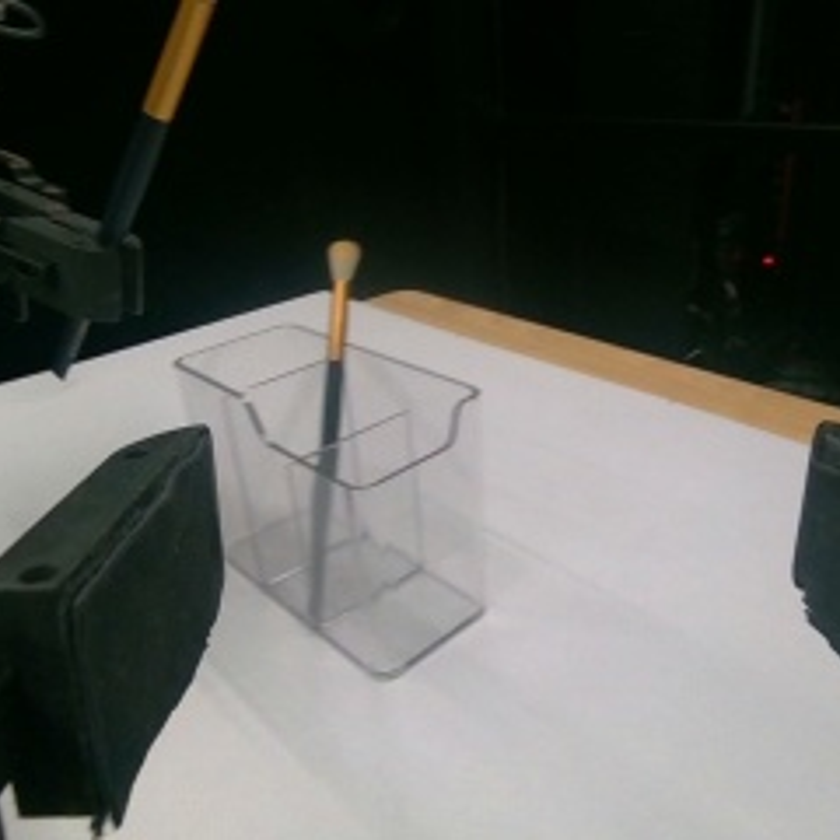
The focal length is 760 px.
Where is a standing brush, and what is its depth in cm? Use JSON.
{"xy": [337, 344], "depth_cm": 32.8}
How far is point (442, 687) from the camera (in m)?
0.286
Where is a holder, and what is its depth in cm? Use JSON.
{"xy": [400, 509], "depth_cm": 26.5}
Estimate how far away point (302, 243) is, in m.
1.317
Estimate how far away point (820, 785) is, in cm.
24.0
